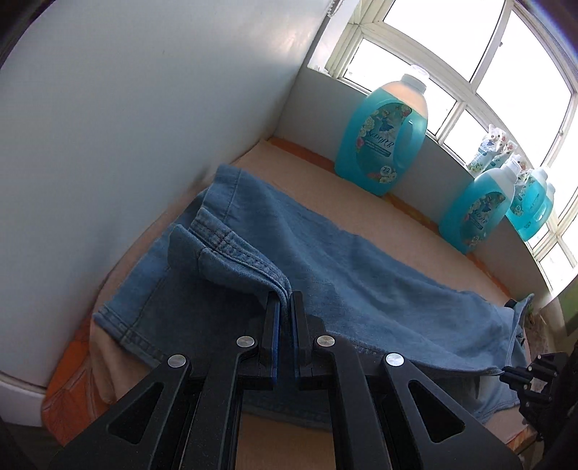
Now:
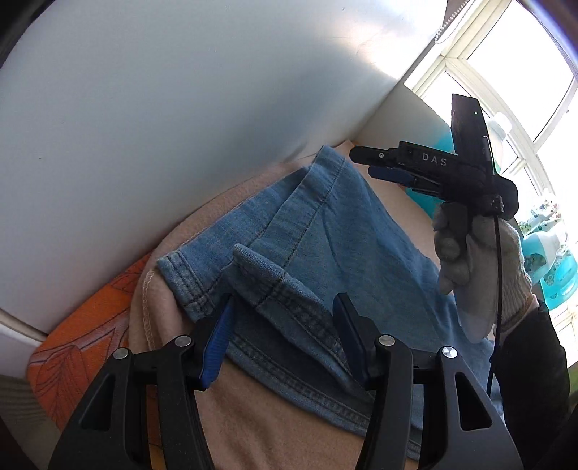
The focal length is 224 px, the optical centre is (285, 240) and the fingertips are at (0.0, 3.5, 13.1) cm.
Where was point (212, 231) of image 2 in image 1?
[130, 279]
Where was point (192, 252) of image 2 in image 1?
[118, 300]
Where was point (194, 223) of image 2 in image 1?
[116, 276]
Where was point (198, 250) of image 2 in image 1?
[122, 297]
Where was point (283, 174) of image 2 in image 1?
[186, 202]
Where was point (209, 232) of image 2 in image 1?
[128, 280]
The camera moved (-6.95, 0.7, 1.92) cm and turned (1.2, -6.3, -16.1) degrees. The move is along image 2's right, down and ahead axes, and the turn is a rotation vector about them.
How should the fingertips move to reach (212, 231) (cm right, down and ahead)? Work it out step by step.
Same point in image 1: (130, 279)
Lens distortion: too large to triangulate
Estimated depth ~ 14.5 cm
Right of the camera ~ -4.9 cm
Down from the camera ~ -0.6 cm
From the fingertips = (right, down, depth) - fingertips = (-4.9, -0.6, 14.5) - (0.0, 3.5, 13.1) = (-4.9, -4.1, 1.4) cm
Is that point where the fingertips would close? no
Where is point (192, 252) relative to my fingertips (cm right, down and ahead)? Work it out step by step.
Same point in image 1: (118, 300)
Lens distortion: too large to triangulate
Estimated depth ~ 12.9 cm
Right of the camera ~ -5.7 cm
Down from the camera ~ 0.7 cm
From the fingertips = (right, down, depth) - fingertips = (-5.7, 0.7, 12.9) - (0.0, 3.5, 13.1) = (-5.7, -2.8, -0.2) cm
Is that point where the fingertips would close? no
